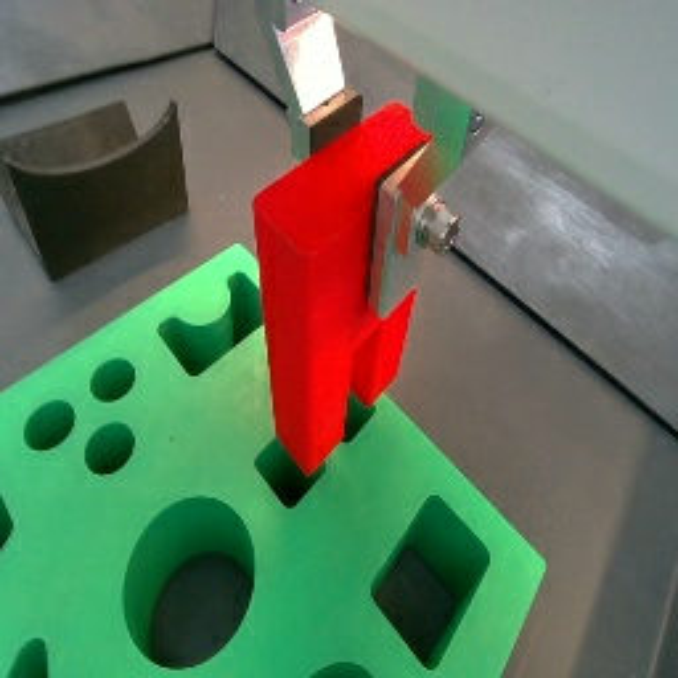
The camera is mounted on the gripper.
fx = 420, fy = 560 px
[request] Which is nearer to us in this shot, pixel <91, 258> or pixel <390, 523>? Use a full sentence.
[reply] Depth-wise, of pixel <91, 258> and pixel <390, 523>, the nearer is pixel <390, 523>.
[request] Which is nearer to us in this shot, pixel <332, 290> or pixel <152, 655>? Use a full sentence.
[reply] Depth-wise, of pixel <332, 290> and pixel <152, 655>, the nearer is pixel <332, 290>.
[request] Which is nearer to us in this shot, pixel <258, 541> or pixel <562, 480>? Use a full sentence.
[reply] Depth-wise, of pixel <258, 541> and pixel <562, 480>, the nearer is pixel <258, 541>.
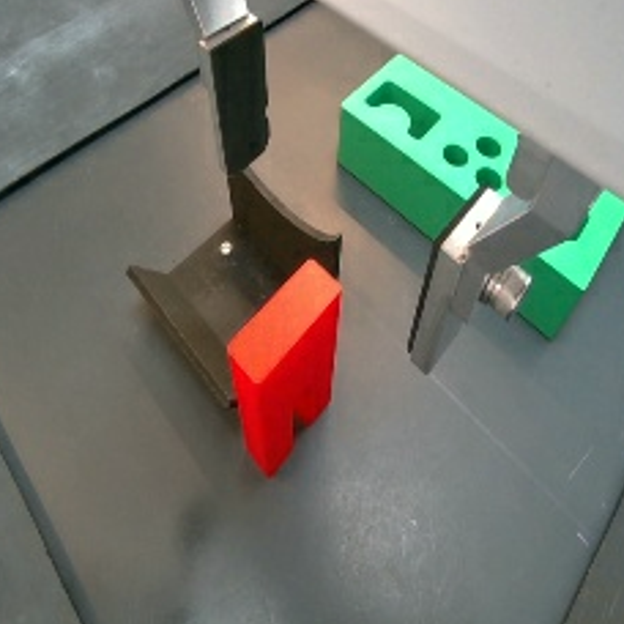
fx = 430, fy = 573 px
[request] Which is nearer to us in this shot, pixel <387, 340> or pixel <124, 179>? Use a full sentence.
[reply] Depth-wise, of pixel <387, 340> and pixel <124, 179>, the nearer is pixel <387, 340>.
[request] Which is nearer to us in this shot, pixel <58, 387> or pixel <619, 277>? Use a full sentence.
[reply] Depth-wise, of pixel <58, 387> and pixel <619, 277>, the nearer is pixel <58, 387>.
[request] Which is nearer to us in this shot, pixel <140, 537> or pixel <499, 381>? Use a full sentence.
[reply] Depth-wise, of pixel <140, 537> and pixel <499, 381>, the nearer is pixel <140, 537>.
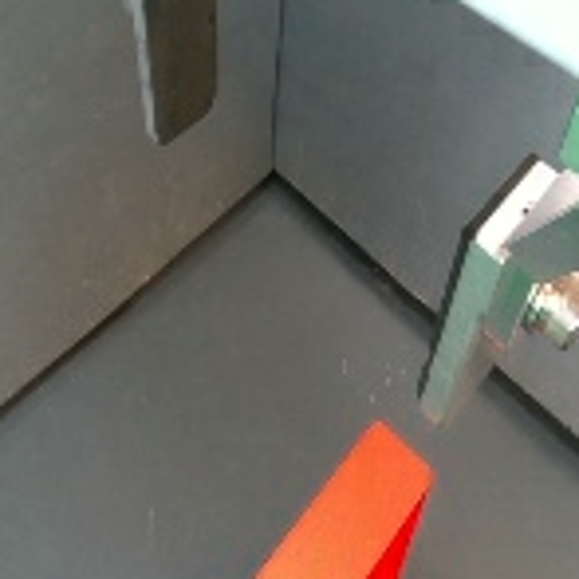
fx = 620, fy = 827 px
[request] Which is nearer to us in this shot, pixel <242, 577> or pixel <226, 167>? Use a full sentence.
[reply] Depth-wise, of pixel <242, 577> and pixel <226, 167>, the nearer is pixel <242, 577>.
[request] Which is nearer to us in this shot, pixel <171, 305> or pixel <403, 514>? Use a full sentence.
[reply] Depth-wise, of pixel <171, 305> and pixel <403, 514>, the nearer is pixel <403, 514>.
